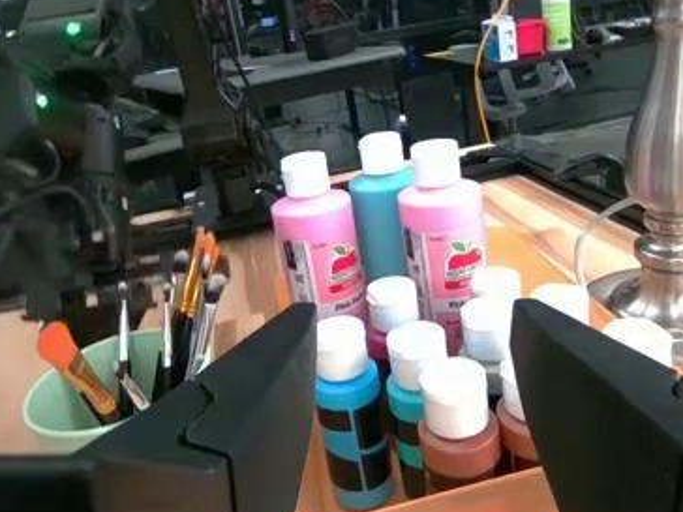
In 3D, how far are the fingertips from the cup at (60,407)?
The cup at (60,407) is 9.7 in away.
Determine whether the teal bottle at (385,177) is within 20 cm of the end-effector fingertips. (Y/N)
N
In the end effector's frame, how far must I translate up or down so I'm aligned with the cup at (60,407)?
Move 5.1 in down.
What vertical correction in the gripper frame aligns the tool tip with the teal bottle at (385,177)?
Shift 2.2 in down.
